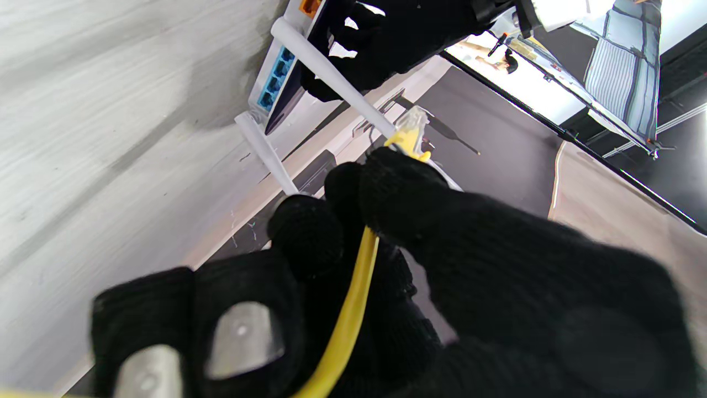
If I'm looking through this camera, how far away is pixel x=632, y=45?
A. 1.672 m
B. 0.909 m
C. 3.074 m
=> A.
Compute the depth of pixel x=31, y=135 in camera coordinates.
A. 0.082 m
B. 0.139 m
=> B.
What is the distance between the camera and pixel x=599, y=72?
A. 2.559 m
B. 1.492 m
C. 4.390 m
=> B.
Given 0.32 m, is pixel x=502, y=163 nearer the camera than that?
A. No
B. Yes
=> A.
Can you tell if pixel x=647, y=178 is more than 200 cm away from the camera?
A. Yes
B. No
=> A.
